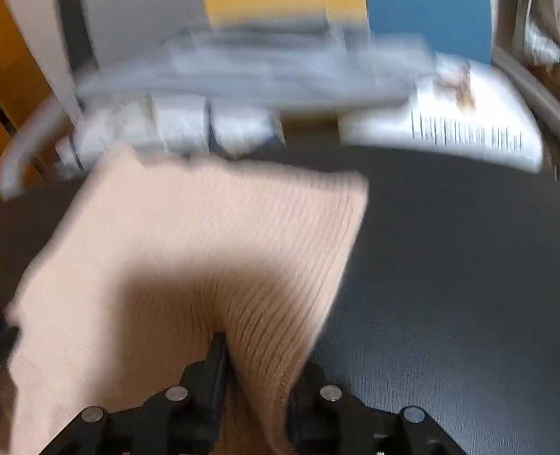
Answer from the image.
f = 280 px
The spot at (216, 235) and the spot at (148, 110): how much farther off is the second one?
32.1 cm, approximately.
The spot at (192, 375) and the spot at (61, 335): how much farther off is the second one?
4.3 cm, approximately.
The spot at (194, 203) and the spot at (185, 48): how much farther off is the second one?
35.1 cm, approximately.
